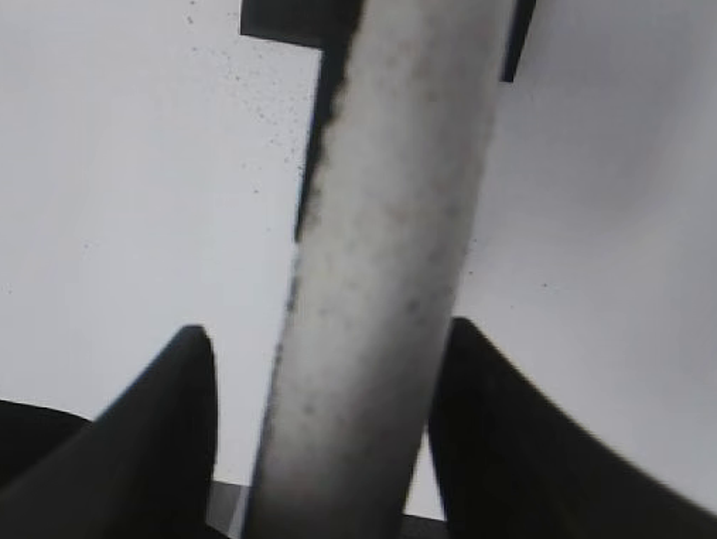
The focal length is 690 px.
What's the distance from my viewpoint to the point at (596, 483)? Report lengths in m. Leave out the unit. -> 0.075
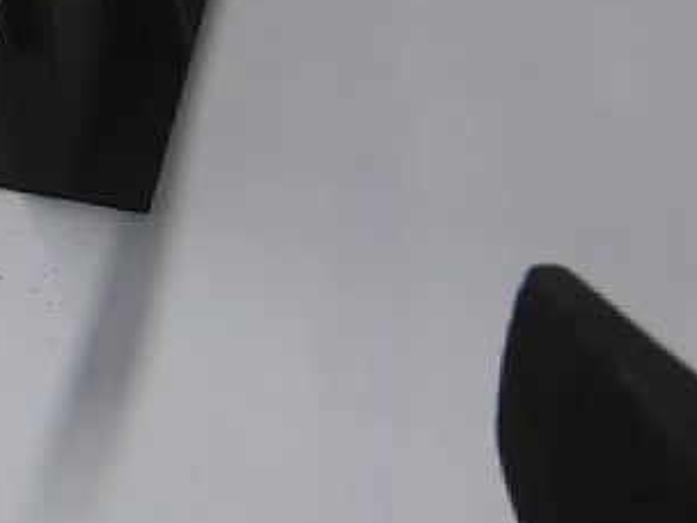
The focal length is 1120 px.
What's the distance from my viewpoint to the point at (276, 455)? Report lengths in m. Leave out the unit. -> 0.357
